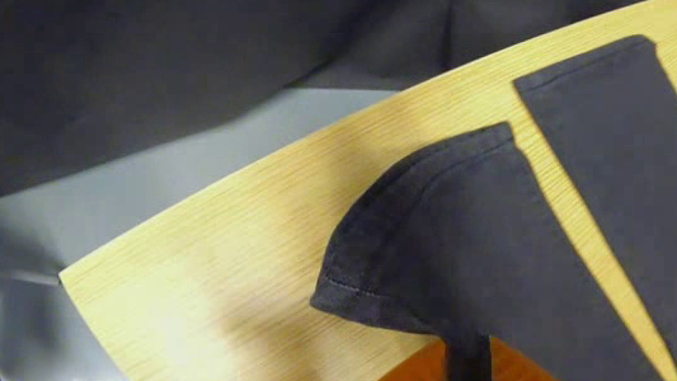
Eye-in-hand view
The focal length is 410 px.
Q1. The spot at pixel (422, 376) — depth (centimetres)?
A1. 11.3

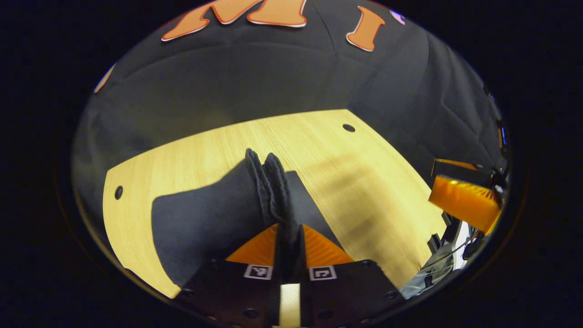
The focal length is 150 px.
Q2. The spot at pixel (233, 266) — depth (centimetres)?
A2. 6.0

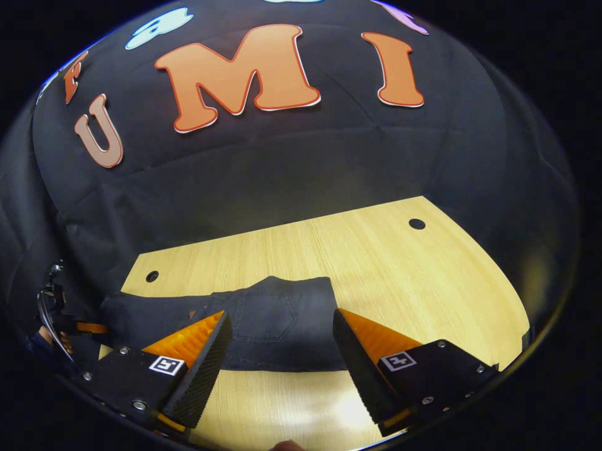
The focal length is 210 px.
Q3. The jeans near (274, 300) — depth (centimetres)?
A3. 37.0

